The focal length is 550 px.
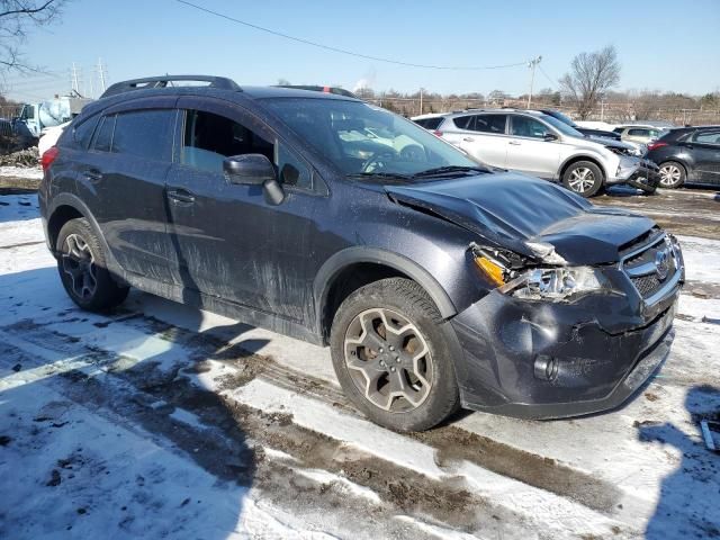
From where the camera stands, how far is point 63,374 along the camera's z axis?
3654mm

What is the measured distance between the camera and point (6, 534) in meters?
2.25

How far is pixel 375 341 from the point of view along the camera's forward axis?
9.64ft

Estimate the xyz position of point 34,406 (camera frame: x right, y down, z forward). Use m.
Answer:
(-1.93, 0.81, 3.25)

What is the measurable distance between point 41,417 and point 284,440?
1.43 m

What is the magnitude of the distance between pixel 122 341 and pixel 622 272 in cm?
348

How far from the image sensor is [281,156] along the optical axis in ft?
10.8

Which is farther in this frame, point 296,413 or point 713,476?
point 296,413

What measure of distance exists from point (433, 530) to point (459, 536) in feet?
0.35

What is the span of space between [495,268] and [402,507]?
3.76 ft

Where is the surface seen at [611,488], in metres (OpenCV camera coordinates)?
(1.15, 1.00, 2.51)

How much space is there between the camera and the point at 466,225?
2629 millimetres

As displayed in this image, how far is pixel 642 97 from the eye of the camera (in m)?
63.6

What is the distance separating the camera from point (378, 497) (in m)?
2.46

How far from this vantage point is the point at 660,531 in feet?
7.33

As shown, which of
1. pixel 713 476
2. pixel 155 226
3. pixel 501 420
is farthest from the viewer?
pixel 155 226

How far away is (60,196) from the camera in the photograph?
4656 mm

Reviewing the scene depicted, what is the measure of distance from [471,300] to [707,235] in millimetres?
7080

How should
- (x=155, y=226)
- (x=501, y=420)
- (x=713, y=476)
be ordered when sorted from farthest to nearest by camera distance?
(x=155, y=226)
(x=501, y=420)
(x=713, y=476)

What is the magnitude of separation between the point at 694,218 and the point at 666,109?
141ft

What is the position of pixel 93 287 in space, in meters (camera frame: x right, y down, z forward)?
(-2.25, 0.15, 4.64)

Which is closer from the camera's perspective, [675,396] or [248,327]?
[675,396]

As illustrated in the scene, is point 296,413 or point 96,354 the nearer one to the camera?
point 296,413
